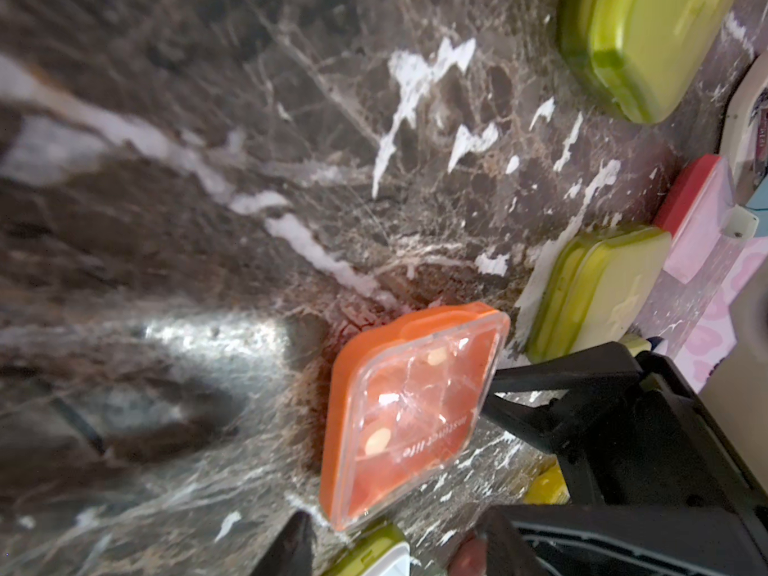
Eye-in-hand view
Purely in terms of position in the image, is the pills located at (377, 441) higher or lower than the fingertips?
higher
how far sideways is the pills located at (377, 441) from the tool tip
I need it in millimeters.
6 mm to the left
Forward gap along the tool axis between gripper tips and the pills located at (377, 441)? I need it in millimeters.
around 27 mm
